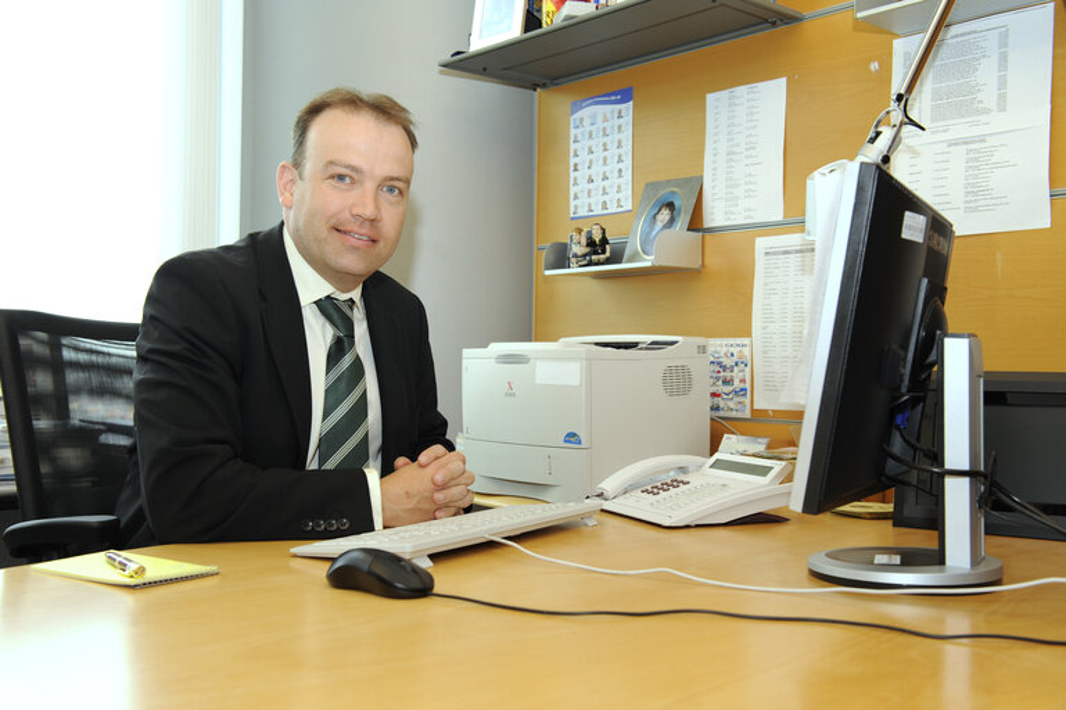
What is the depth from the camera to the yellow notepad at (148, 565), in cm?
106.1
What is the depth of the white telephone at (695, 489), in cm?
154.3
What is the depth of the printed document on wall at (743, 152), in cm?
219.8
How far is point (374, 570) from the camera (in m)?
0.978
